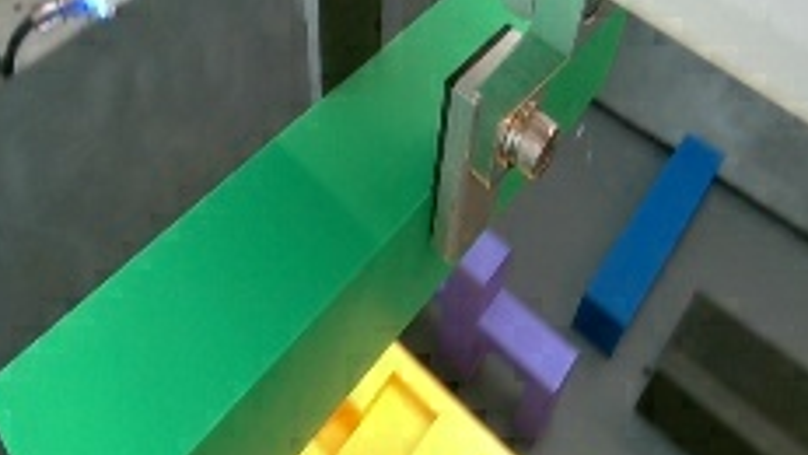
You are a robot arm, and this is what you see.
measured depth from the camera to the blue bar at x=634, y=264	44.7 centimetres
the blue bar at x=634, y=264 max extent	19.3 centimetres
